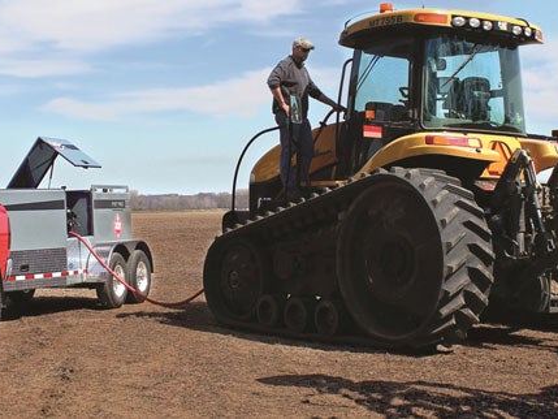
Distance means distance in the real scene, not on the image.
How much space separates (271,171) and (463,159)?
3205 millimetres

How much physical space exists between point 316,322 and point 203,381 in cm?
278

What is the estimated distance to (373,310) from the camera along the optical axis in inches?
382

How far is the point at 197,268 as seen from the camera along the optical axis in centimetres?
2133

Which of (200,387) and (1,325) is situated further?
(1,325)

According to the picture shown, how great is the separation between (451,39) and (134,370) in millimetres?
4857

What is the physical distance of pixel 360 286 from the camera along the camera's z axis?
9822 millimetres

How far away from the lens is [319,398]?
6841 mm

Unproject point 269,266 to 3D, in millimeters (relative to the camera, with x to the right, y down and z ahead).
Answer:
(-114, 705, 11215)

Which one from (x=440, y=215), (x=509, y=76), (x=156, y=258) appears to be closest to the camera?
(x=440, y=215)

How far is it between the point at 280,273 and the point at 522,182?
3309 mm

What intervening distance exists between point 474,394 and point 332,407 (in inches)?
45.7

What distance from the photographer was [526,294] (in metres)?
9.04

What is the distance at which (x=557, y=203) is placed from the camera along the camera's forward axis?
8.74 m

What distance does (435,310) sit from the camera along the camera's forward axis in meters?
8.56

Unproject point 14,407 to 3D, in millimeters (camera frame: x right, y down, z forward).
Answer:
(-2014, 1514, 6796)

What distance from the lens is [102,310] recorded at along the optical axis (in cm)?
1362

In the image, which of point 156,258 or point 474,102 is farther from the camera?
point 156,258

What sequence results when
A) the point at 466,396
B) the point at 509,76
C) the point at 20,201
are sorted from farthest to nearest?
the point at 20,201
the point at 509,76
the point at 466,396

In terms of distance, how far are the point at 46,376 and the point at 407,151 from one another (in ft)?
13.8

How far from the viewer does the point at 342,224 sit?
9853 millimetres

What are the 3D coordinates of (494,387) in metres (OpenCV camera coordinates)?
(1.73, 1.42, 7.28)
